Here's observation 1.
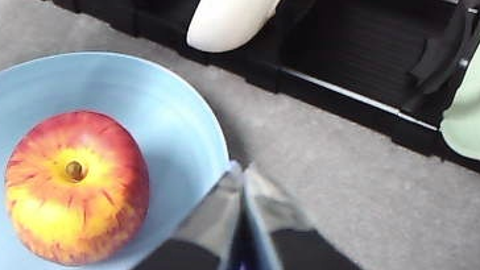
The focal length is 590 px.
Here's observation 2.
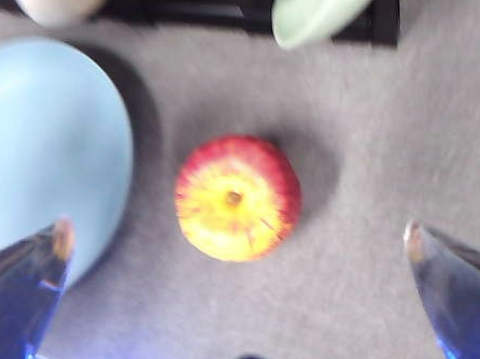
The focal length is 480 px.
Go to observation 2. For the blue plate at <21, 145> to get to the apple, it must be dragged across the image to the right.
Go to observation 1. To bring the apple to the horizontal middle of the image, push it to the right.
